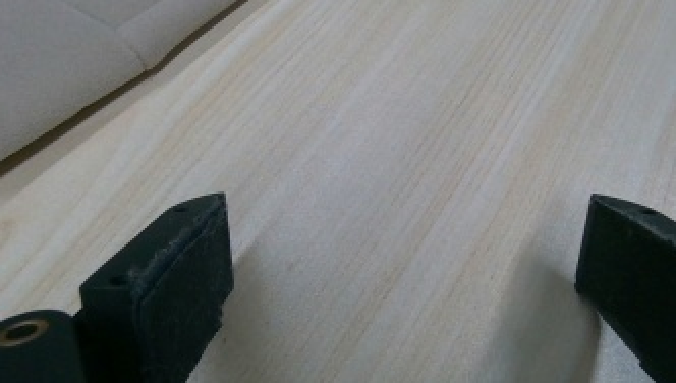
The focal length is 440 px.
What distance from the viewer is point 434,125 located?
0.125 m

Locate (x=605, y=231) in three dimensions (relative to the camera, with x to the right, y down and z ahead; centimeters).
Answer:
(5.0, 0.8, 8.0)

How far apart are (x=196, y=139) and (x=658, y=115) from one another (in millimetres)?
134

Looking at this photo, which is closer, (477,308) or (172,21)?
(477,308)

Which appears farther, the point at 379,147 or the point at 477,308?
the point at 379,147

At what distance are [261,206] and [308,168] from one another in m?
0.016

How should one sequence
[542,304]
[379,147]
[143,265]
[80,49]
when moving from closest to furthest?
1. [143,265]
2. [542,304]
3. [379,147]
4. [80,49]

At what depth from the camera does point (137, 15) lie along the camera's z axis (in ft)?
0.494

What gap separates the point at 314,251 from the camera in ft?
0.360

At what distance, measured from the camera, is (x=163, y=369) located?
67 mm

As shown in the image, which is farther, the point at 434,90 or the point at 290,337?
the point at 434,90

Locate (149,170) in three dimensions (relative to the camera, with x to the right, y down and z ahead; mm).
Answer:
(-51, -6, 123)

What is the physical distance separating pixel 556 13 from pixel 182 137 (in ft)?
0.415

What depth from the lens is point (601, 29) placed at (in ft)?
0.457

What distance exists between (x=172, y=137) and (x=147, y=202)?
20 millimetres

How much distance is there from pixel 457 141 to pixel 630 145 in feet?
0.161

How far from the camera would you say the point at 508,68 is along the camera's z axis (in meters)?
0.134

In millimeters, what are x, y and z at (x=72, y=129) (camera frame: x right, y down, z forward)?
(-75, -18, 130)

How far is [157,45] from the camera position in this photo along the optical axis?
14.3cm

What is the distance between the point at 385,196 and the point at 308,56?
5.4 centimetres

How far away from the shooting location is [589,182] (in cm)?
11.4

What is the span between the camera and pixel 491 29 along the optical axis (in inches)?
5.58

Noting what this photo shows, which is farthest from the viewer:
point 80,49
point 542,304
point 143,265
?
point 80,49
